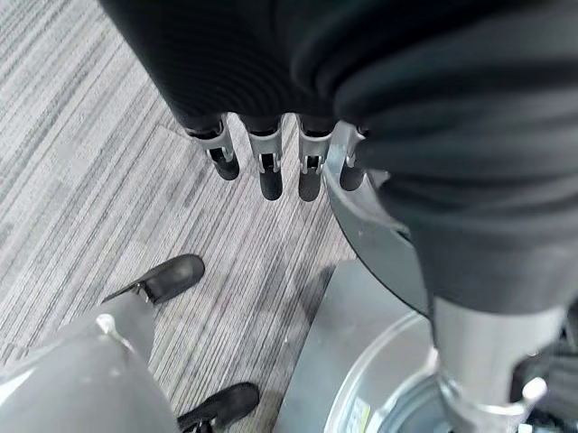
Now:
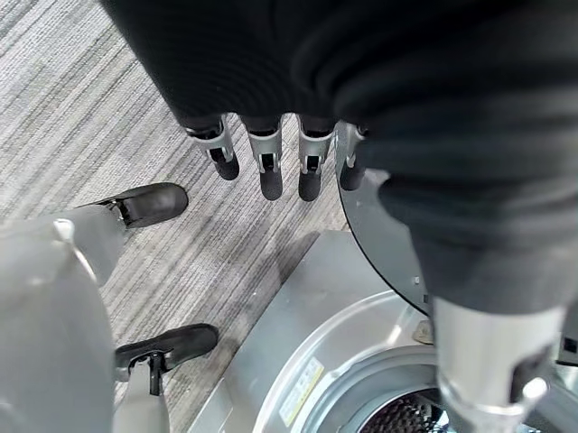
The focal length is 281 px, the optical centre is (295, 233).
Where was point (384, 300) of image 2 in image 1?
[411, 323]
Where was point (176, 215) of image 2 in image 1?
[196, 281]
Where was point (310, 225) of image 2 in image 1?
[323, 259]
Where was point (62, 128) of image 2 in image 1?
[84, 231]
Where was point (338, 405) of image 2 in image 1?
out of view
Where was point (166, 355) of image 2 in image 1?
[211, 423]
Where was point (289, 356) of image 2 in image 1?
[332, 401]
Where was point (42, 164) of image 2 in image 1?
[71, 265]
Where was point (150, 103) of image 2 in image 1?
[155, 190]
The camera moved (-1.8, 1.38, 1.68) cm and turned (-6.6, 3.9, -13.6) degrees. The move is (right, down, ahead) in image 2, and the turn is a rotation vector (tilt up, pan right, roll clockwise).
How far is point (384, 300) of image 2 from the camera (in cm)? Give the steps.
Match in image 1: (411, 323)
Lens distortion: small
With the camera's turn undone = (411, 323) rotated by (6.6, -3.9, 13.6) degrees = (367, 308)
Disparity in x = 367 − 384 = -17 px
Pixels from centre = 367 − 295 = 72 px
Depth = (focal length × move right − pixels from centre × move ahead) ÷ disparity = (281 × (-1.8) − 72 × 1.68) ÷ (-17) = (-505.8 − 120.96) ÷ (-17) = -626.76 ÷ (-17) = 36.9 cm
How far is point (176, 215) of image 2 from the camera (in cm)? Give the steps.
Match in image 1: (196, 281)
Lens distortion: small
With the camera's turn undone = (196, 281) rotated by (6.6, -3.9, 13.6) degrees = (170, 222)
Disparity in y = 222 − 215 = 7 px, too small to triangulate
Depth ≈ 50.8 cm
